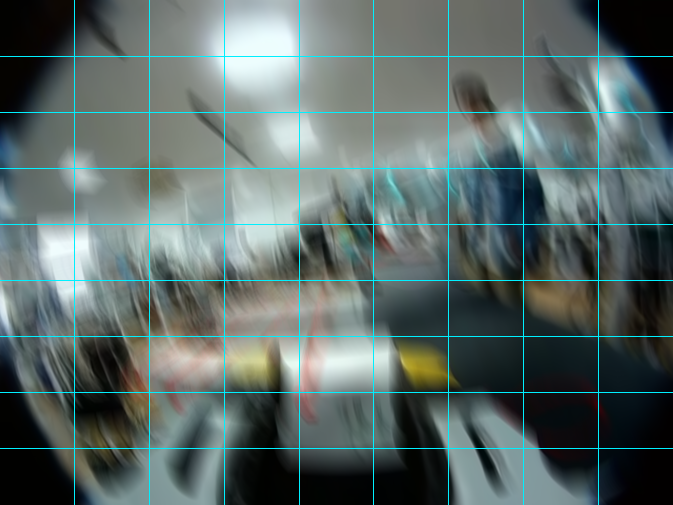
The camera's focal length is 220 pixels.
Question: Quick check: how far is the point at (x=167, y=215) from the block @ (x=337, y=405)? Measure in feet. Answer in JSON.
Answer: {"estimate_ft": 21.0}

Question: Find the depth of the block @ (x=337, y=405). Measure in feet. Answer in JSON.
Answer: {"estimate_ft": 0.4}

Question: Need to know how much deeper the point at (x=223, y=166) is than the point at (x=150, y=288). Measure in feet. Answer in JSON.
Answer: {"estimate_ft": 4.3}

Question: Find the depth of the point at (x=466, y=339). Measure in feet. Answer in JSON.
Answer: {"estimate_ft": 1.1}

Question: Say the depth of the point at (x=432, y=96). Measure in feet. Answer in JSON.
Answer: {"estimate_ft": 7.0}

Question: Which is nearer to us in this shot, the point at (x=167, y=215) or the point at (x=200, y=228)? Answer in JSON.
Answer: {"estimate": "point at (x=167, y=215)"}

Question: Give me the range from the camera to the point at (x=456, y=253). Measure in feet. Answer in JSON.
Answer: {"estimate_ft": 8.3}

